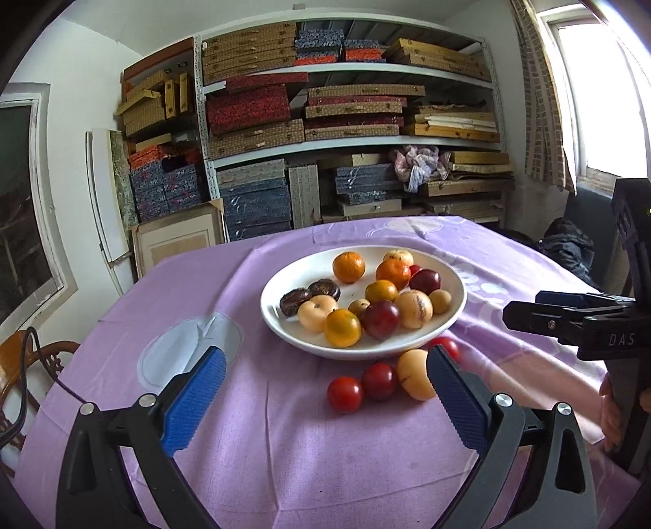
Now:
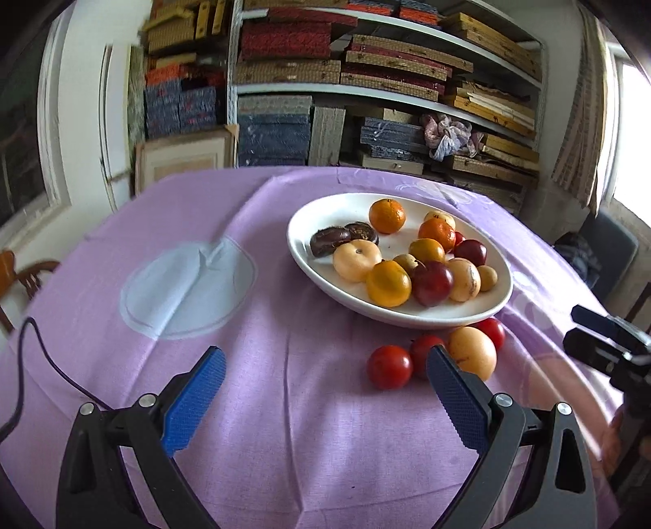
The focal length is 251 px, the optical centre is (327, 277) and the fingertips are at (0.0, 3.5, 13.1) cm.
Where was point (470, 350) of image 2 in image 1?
[411, 370]
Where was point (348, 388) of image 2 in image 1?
[314, 415]
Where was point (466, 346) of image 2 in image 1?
[407, 367]
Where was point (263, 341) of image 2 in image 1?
[248, 389]
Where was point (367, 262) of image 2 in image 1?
[323, 314]
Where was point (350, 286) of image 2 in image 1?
[316, 335]
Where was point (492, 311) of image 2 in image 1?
[437, 331]
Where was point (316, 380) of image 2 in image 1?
[289, 412]
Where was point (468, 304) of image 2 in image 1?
[423, 328]
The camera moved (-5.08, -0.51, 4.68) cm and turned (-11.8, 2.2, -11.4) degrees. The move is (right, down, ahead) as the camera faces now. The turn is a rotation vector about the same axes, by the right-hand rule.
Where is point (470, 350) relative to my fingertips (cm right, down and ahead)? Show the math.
Same point in image 1: (411, 370)
Lens distortion: too large to triangulate
Estimated depth: about 14.7 cm
Right of the camera: about 9.9 cm
Down from the camera: about 5.1 cm
Offset = (right, down, depth) - fingertips = (9.9, 5.1, 14.7) - (0.0, 3.5, 13.1) = (9.9, 1.6, 1.6) cm
Is that point where the fingertips would close? no
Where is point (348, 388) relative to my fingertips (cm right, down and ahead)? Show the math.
Same point in image 1: (314, 415)
Lens distortion: too large to triangulate
Estimated depth: about 15.9 cm
Right of the camera: about 1.4 cm
Down from the camera: about 7.6 cm
Offset = (right, down, depth) - fingertips = (1.4, 7.6, 15.9) - (0.0, 3.5, 13.1) = (1.4, 4.1, 2.8) cm
Is that point where the fingertips would close? no
